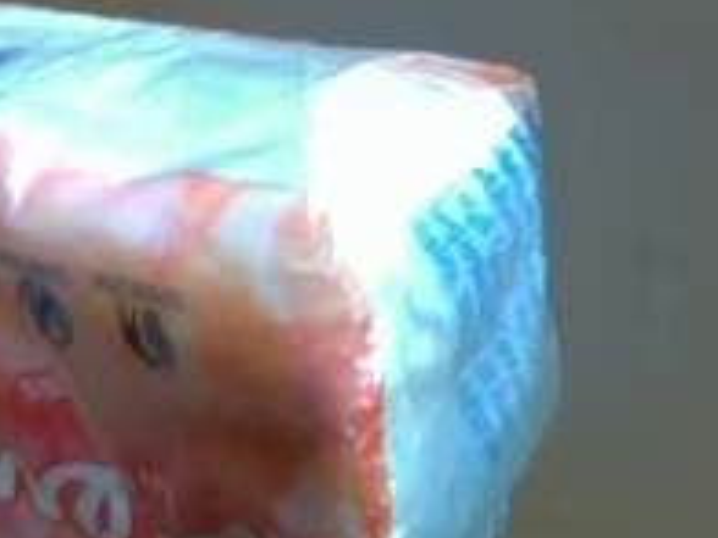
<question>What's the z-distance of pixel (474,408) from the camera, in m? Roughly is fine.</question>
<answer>Around 0.08 m.</answer>
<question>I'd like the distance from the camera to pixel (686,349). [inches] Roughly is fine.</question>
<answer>Somewhere near 11 in.</answer>
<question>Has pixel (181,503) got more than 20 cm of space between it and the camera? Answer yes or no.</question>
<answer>No.</answer>
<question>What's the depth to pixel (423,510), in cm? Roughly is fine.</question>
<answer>It's roughly 7 cm from the lens.</answer>
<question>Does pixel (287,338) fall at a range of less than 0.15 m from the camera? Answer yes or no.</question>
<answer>Yes.</answer>
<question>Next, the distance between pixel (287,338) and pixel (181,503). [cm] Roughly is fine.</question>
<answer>I get 2 cm.</answer>
